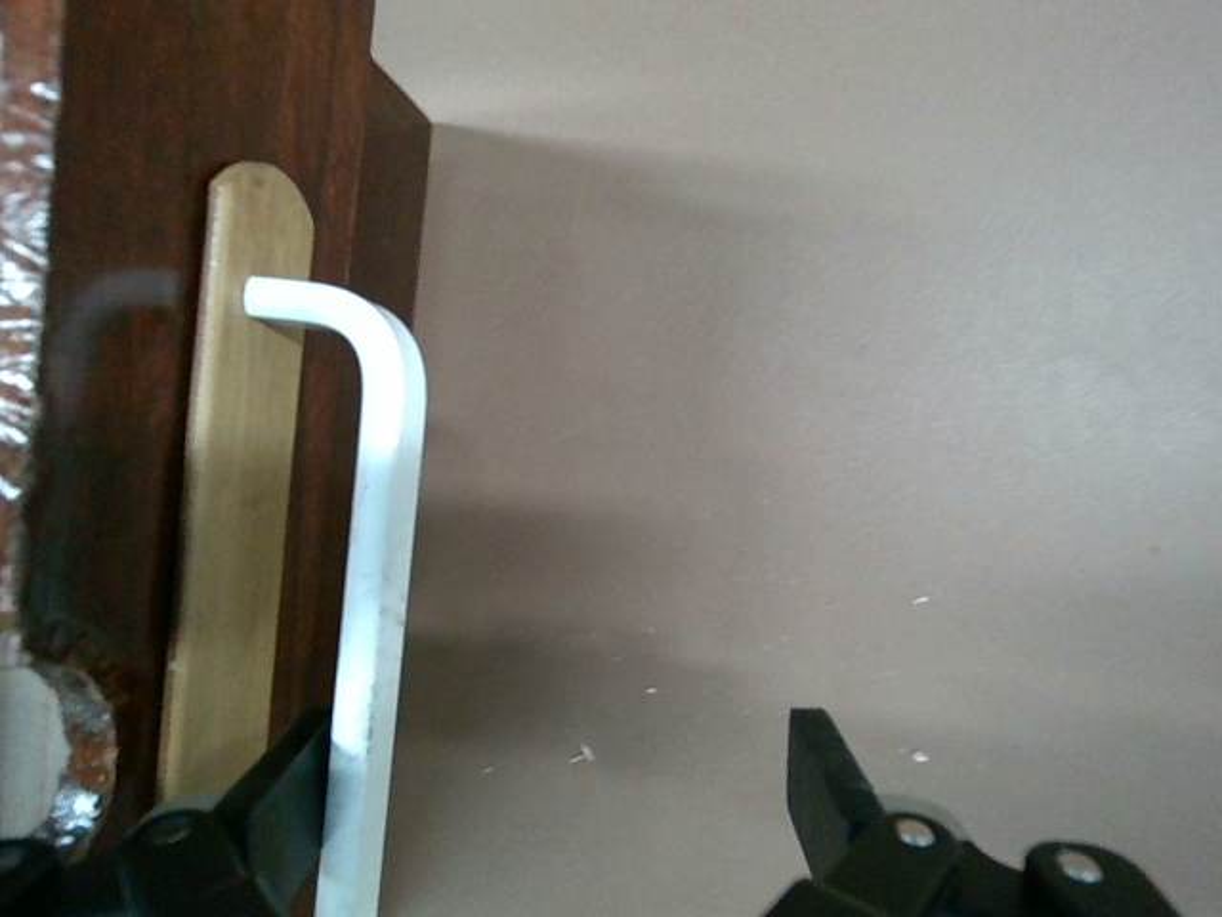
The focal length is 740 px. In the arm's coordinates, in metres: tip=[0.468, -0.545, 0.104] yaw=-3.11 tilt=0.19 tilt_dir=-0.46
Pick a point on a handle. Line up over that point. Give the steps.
Handle: pixel (382, 554)
Spot straight below the gripper: (641, 632)
Gap right in the picture ≈ -0.025 m
Gap up in the picture ≈ 0.047 m
Picture right, in the arm's axes = (cos(yaw), sin(yaw)) = (cos(-3.11), sin(-3.11)) = (-1.000, -0.032)
Picture up, in the arm's axes = (-sin(yaw), cos(yaw)) = (0.032, -1.000)
Move = gap right · picture right + gap up · picture up = -0.025 · (-1.000, -0.032) + 0.047 · (0.032, -1.000) = (0.027, -0.046) m
Target = tip + move = (0.468, -0.545) + (0.027, -0.046) = (0.495, -0.591) m
Distance to move = √(0.027² + (-0.046)²) = 0.053 m
Lined up already (within 0.02 m)? 0.053 ≥ 0.02, so no
